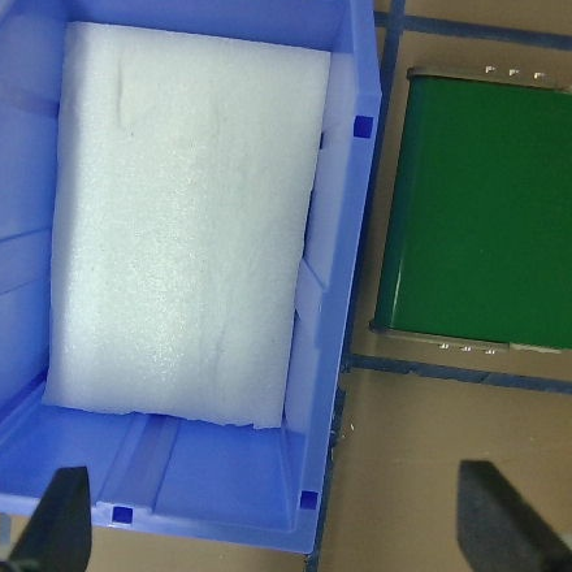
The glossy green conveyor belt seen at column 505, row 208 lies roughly 10.6 in from the fingertips.
